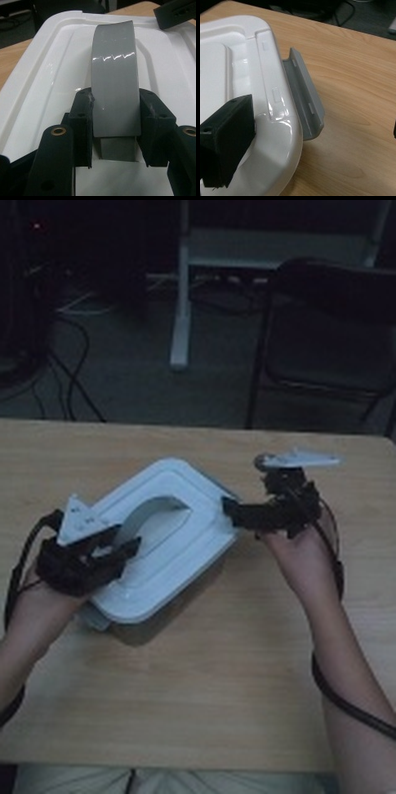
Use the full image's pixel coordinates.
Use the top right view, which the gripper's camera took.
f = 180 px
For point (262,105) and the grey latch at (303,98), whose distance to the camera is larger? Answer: grey latch at (303,98)
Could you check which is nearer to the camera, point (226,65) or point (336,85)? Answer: point (226,65)
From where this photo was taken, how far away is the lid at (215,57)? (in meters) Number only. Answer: 0.146
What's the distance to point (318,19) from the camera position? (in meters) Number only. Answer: 1.540
